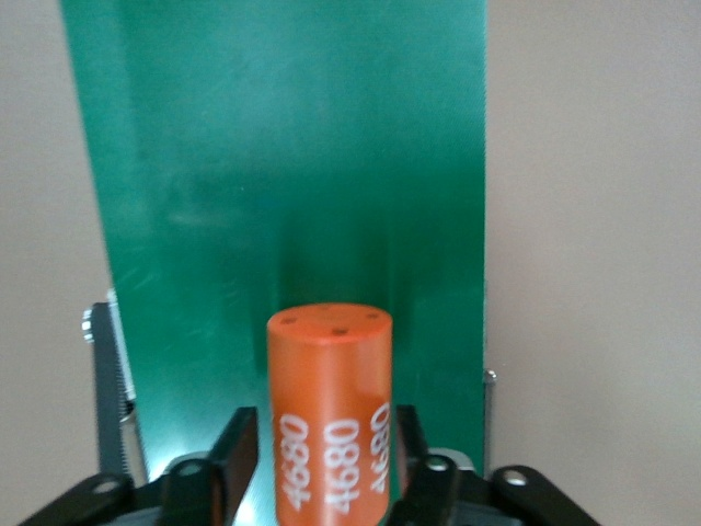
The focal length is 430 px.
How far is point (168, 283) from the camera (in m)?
0.163
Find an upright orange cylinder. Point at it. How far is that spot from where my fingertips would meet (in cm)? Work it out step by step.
Where the fingertips would meet: pixel (327, 428), depth ≈ 16.4 cm
Upright orange cylinder: pixel (330, 406), depth ≈ 13.3 cm
Ahead = object depth - fingertip depth = 13.3 - 16.4 = -3.1 cm
Right of the fingertips ≈ 0.3 cm
Down from the fingertips ≈ -1.9 cm
Distance = √(ahead² + right² + down²) = √((-3.1)² + 0.3² + (-1.9)²) = 3.6 cm
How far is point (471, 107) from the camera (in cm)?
16.3
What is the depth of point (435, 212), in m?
0.170
